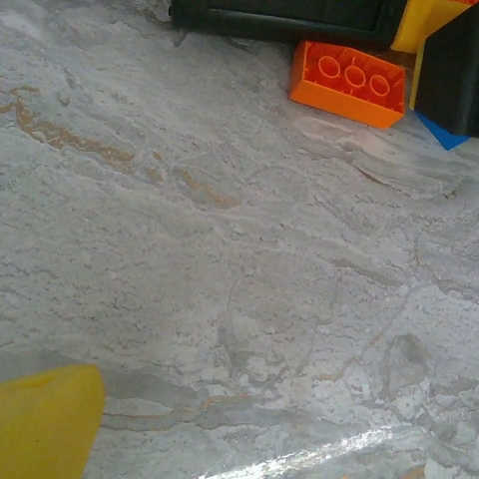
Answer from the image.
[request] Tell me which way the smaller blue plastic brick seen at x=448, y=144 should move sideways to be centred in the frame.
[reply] Left.
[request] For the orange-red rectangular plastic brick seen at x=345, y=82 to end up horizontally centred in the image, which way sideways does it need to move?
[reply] Left.
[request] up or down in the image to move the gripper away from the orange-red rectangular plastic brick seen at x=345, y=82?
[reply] Down.
